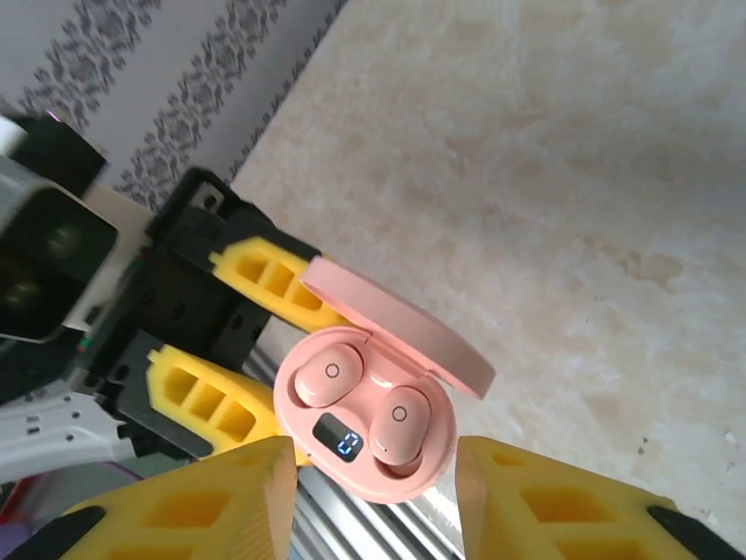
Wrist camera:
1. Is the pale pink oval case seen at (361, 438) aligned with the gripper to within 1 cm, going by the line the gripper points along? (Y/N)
N
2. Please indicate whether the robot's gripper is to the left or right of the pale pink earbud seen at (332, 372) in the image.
Right
